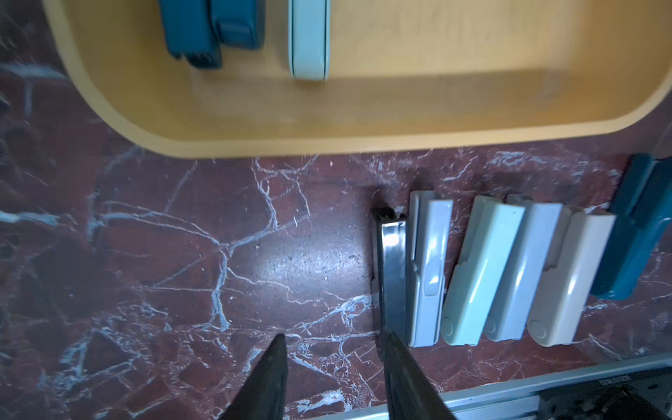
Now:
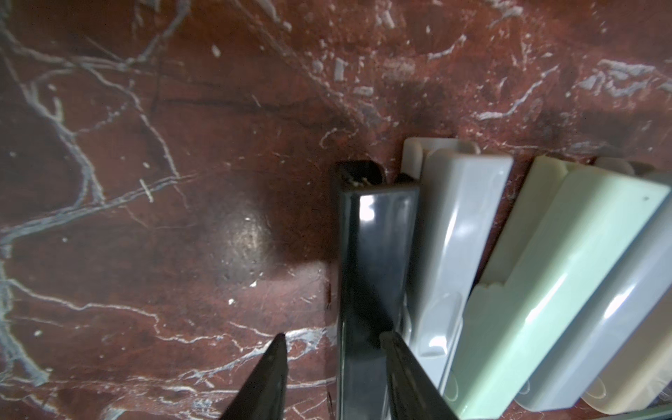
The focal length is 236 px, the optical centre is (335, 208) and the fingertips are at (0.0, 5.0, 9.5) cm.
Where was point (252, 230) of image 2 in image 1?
[339, 238]
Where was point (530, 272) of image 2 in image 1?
[475, 253]
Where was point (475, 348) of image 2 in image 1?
[457, 301]
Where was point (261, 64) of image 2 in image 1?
[348, 166]
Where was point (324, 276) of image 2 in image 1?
[370, 264]
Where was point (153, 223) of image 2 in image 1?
[295, 237]
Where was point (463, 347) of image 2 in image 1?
[452, 300]
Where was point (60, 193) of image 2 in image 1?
[260, 224]
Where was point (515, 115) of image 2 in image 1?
[461, 177]
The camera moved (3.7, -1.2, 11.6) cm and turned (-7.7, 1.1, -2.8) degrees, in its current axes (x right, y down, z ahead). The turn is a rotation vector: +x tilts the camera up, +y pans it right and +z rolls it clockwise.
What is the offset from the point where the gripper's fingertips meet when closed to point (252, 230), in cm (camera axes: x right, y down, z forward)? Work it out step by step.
Match in image 1: (339, 238)
Lens distortion: small
Without the rotation = (339, 238) rotated by (7.7, -1.1, 2.8) degrees = (334, 206)
Parallax in x = 334 - 252 = 82 px
Pixels from centre = 334 - 335 = -1 px
Depth = (focal length · move right - pixels from centre · move ahead) / parallax = (236 · 3.7 - (-1) · 11.6) / 82 = (873.2 - (-11.6)) / 82 = 884.8 / 82 = 10.8 cm
Right of the camera = (x - centre x) · depth / focal length = (252 - 335) · 10.8 / 236 = -3.8 cm
Down from the camera = (y - centre y) · depth / focal length = (230 - 208) · 10.8 / 236 = 1.0 cm
Offset = (right, down, depth) - fingertips = (-3.8, 1.0, 10.8) - (0.0, 5.0, 9.5) = (-3.8, -4.0, 1.3) cm
Is that point where the fingertips would close? no
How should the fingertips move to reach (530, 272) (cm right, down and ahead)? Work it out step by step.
Match in image 1: (475, 253)
Lens distortion: small
Without the rotation = (475, 253) rotated by (7.7, -1.1, 2.8) degrees = (465, 227)
Parallax in x = 465 - 530 = -65 px
Pixels from centre = 465 - 335 = 130 px
Depth = (focal length · move right - pixels from centre · move ahead) / parallax = (236 · 3.7 - 130 · 11.6) / (-65) = (873.2 - 1508) / (-65) = -634.8 / (-65) = 9.8 cm
Right of the camera ≈ 8.2 cm
Down from the camera ≈ 2.5 cm
Offset = (right, down, depth) - fingertips = (8.2, 2.5, 9.8) - (0.0, 5.0, 9.5) = (8.2, -2.5, 0.3) cm
Is that point where the fingertips would close? no
